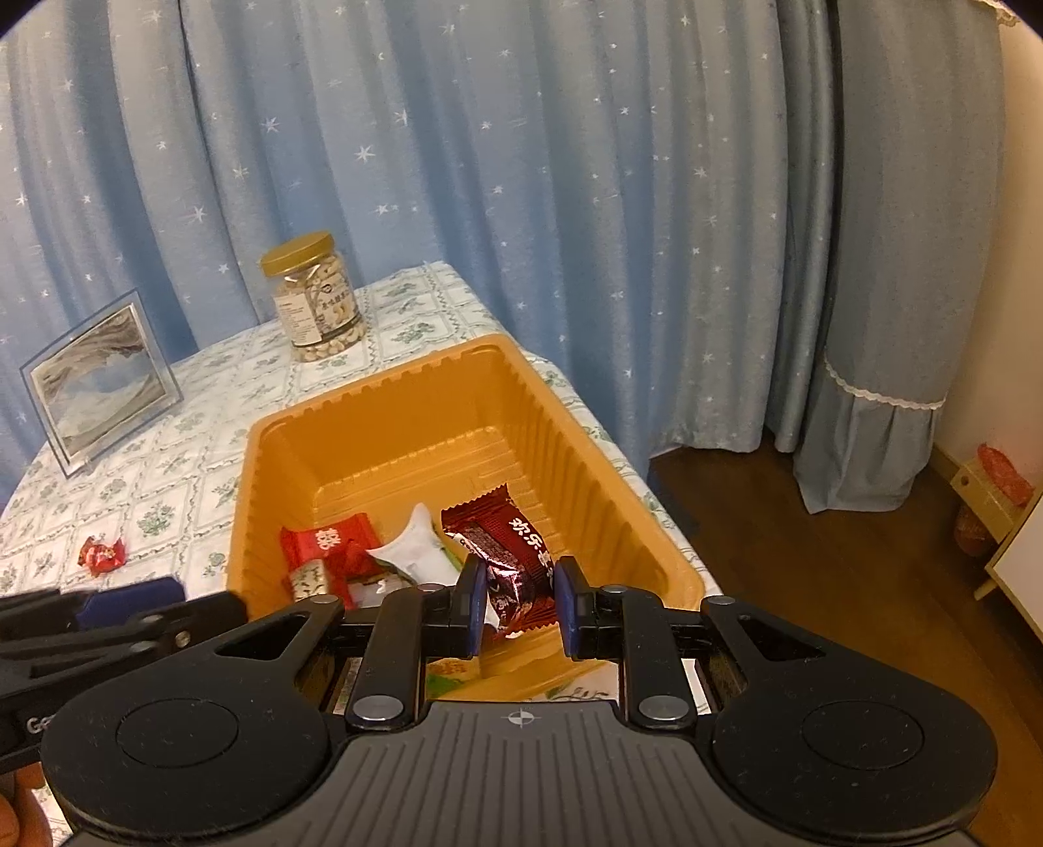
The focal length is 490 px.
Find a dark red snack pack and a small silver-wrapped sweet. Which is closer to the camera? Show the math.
Dark red snack pack: at (502, 554), depth ~ 14.1 cm
Small silver-wrapped sweet: at (309, 580), depth ~ 23.0 cm
Comparison: 14.1 < 23.0
Closer to the camera: dark red snack pack
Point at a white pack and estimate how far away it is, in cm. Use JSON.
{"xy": [417, 545], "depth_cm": 27.4}
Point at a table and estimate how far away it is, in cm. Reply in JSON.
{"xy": [169, 457], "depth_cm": 44.6}
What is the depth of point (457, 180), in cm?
76.6
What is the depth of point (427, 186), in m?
0.698
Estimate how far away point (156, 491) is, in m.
0.402
